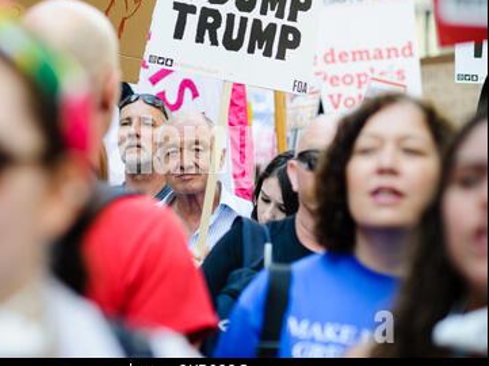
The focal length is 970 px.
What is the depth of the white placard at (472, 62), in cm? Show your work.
Edges: (470, 42), (470, 83)
Actual size ≈ 19.9 cm
Size in pixels = 83 − 42 = 41 px
Depth = focal length × actual size ÷ size in pixels = 970 × 19.9 ÷ 41 = 470.8 cm
